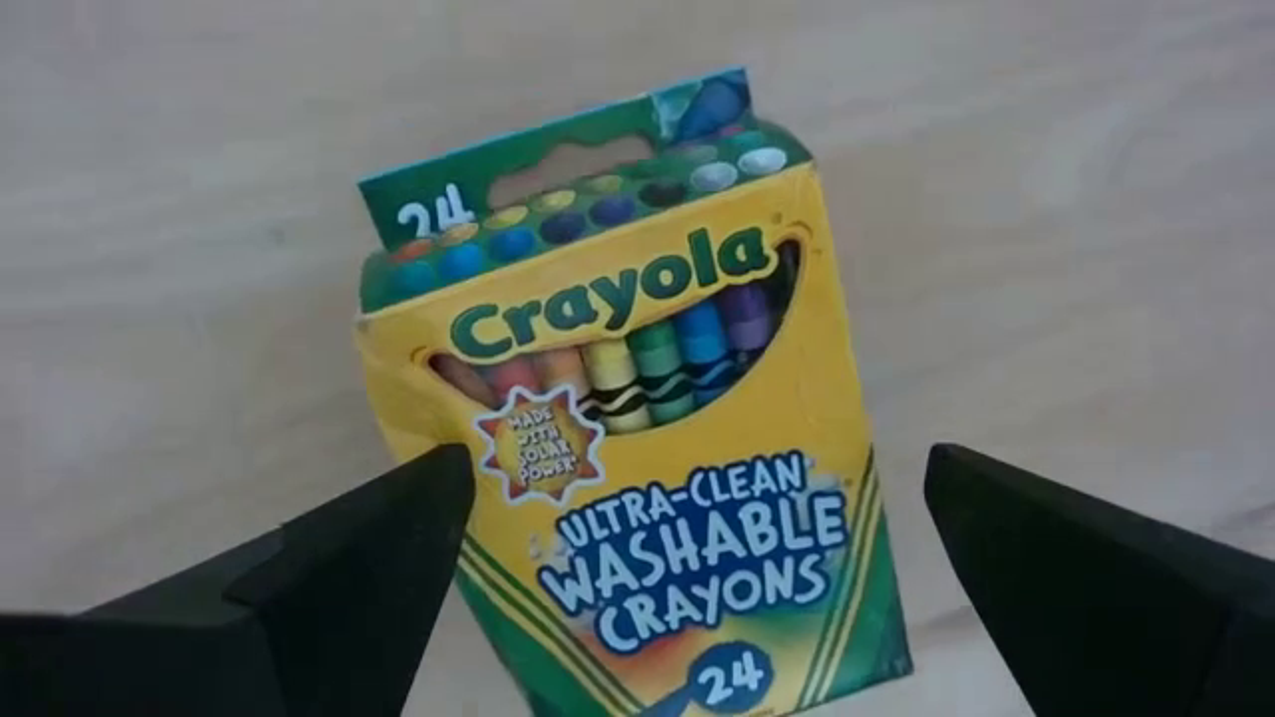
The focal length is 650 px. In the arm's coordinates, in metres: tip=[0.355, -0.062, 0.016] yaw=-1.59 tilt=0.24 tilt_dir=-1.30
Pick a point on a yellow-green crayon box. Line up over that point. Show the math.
Yellow-green crayon box: at (604, 331)
Going straight down, the gripper lands at: (702, 476)
Offset right in the image ≈ -0.017 m
Offset up in the image ≈ 0.027 m
Image right, in the arm's axes = (cos(yaw), sin(yaw)) = (cos(-1.59), sin(-1.59)) = (-0.019, -1.000)
Image up, in the arm's axes = (-sin(yaw), cos(yaw)) = (1.000, -0.019)
Move = offset right × image right + offset up × image up = -0.017 × (-0.019, -1.000) + 0.027 × (1.000, -0.019) = (0.027, 0.016) m
New position = tip + move = (0.355, -0.062) + (0.027, 0.016) = (0.382, -0.046) m
Distance to move = √(0.027² + 0.016²) = 0.031 m
Lined up to begin with (within 0.02 m)? 0.031 ≥ 0.02, so no
